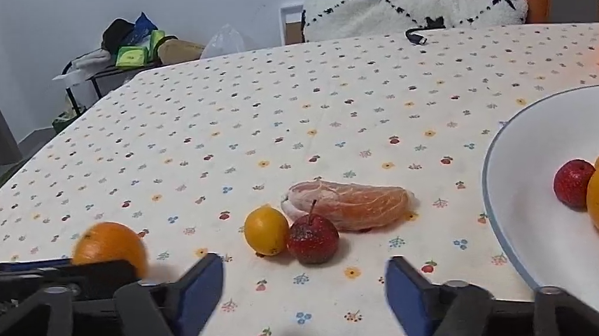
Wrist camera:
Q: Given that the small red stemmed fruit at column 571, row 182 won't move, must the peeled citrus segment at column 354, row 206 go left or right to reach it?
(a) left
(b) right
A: (b) right
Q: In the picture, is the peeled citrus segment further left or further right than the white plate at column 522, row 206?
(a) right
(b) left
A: (b) left
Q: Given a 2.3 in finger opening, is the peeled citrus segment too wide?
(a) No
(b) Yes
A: (a) No
